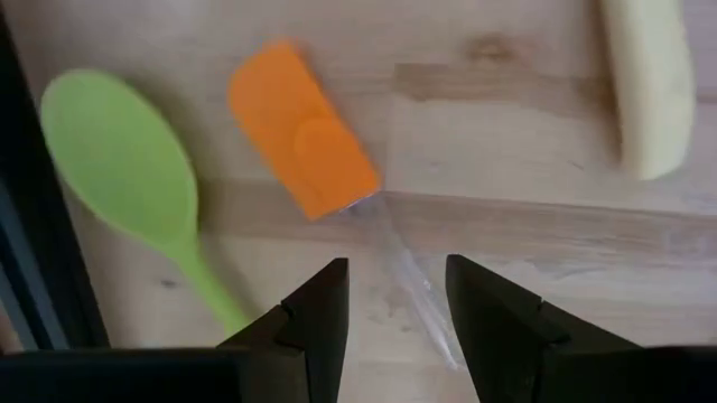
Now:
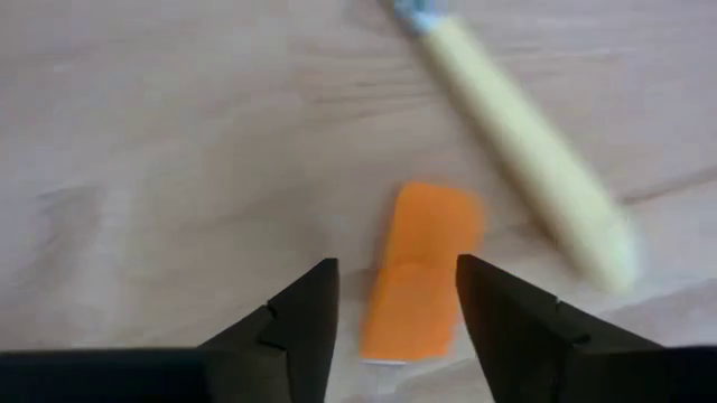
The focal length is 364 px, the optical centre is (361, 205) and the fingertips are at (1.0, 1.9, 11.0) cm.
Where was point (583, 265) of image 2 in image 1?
[631, 144]
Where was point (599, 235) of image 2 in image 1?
[664, 108]
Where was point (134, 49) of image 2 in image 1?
out of view
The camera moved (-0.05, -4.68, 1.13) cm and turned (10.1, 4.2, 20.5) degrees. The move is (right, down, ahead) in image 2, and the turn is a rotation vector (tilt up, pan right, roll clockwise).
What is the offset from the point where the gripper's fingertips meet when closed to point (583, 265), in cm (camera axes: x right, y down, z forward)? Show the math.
Same point in image 1: (631, 144)
Lens distortion: small
With the camera's turn undone = (631, 144) rotated by (-10.1, -4.2, -20.5) degrees = (560, 130)
Disparity in y = 130 - 265 = -135 px
Pixels from centre = 130 - 205 = -75 px
Depth = (focal length × move down - pixels from centre × move ahead) / disparity = (364 × (-4.68) - (-75) × 1.13) / (-135) = (-1703.52 - (-84.75)) / (-135) = -1618.77 / (-135) = 12.0 cm
Right of the camera = (x - centre x) × depth / focal length = (583 - 361) × 12.0 / 364 = 7.3 cm
Down from the camera = (y - centre y) × depth / focal length = (265 - 205) × 12.0 / 364 = 2.0 cm
From the fingertips = (right, down, depth) - fingertips = (7.3, 2.0, 12.0) - (1.0, 1.9, 11.0) = (6.3, 0.1, 1.0) cm
Between the fingers? no
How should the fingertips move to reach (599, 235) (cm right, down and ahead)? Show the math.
Same point in image 1: (664, 108)
Lens distortion: small
With the camera's turn undone = (664, 108) rotated by (-10.1, -4.2, -20.5) degrees = (572, 92)
Disparity in y = 92 - 235 = -143 px
Pixels from centre = 92 - 205 = -113 px
Depth = (focal length × move down - pixels from centre × move ahead) / disparity = (364 × (-4.68) - (-113) × 1.13) / (-143) = (-1703.52 - (-127.69)) / (-143) = -1575.83 / (-143) = 11.0 cm
Right of the camera = (x - centre x) × depth / focal length = (599 - 361) × 11.0 / 364 = 7.2 cm
Down from the camera = (y - centre y) × depth / focal length = (235 - 205) × 11.0 / 364 = 0.9 cm
From the fingertips = (right, down, depth) - fingertips = (7.2, 0.9, 11.0) - (1.0, 1.9, 11.0) = (6.2, -1.0, 0.0) cm
Between the fingers? no
